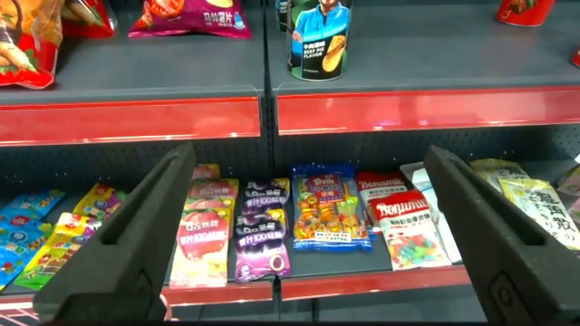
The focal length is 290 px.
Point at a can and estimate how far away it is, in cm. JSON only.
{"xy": [319, 17], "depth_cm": 27.0}
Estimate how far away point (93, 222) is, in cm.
66.7
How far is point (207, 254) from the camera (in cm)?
59.5
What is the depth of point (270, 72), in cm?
32.4
